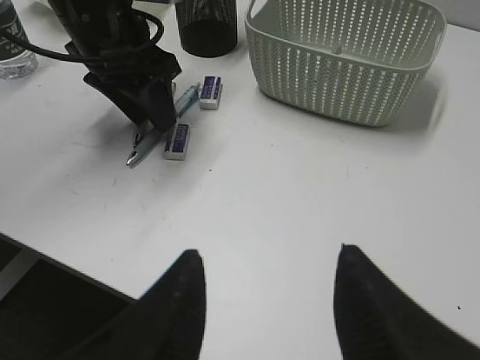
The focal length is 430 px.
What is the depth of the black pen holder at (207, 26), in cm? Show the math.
True size ≈ 7.5 cm
Edge pixels: (178, 29), (237, 29)
Apparent size = 237 − 178 = 59 px
Distance = focal length × true size / apparent size = 430 × 7.5 / 59 = 54.7 cm
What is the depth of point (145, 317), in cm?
8.3
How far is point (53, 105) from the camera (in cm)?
49.4
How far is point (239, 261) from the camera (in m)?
0.379
